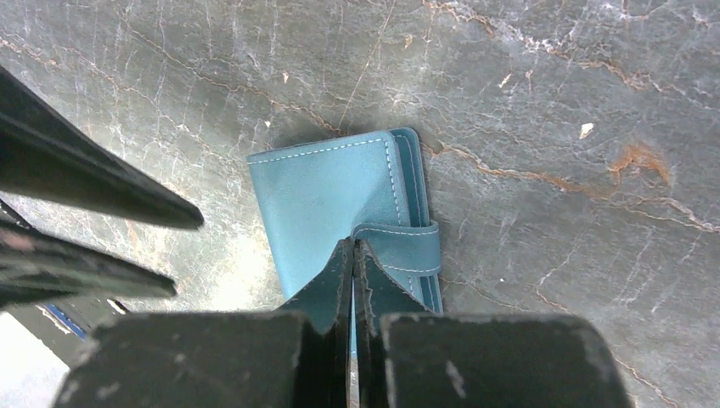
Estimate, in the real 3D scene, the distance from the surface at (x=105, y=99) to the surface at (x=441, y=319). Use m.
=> The Euclidean distance from the surface at (x=105, y=99) to the surface at (x=441, y=319) measures 0.248 metres.
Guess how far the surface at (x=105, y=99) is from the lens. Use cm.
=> The depth of the surface at (x=105, y=99) is 21.3 centimetres.
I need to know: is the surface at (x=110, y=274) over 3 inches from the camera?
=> Yes
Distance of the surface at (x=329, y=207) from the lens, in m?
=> The surface at (x=329, y=207) appears at a camera distance of 0.163 metres.
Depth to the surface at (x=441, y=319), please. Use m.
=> In this image, the depth of the surface at (x=441, y=319) is roughly 0.033 metres.
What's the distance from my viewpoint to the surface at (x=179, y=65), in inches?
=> Looking through the camera, the surface at (x=179, y=65) is about 7.3 inches away.
